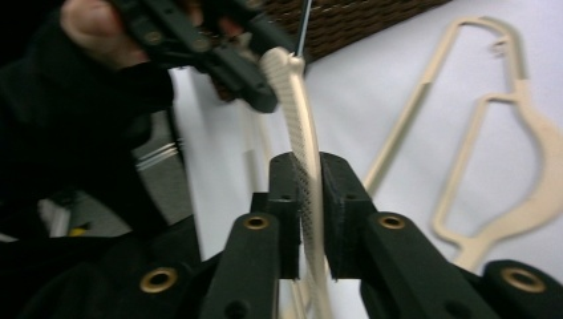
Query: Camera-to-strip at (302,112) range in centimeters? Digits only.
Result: 9.3
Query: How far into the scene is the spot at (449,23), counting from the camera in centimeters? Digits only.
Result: 35.0
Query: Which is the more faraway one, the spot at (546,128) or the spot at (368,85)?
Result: spot at (368,85)
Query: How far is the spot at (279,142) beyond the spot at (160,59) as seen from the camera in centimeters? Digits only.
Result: 15.8
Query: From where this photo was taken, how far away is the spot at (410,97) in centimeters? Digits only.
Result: 28.2
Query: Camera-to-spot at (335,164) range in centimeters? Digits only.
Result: 9.6
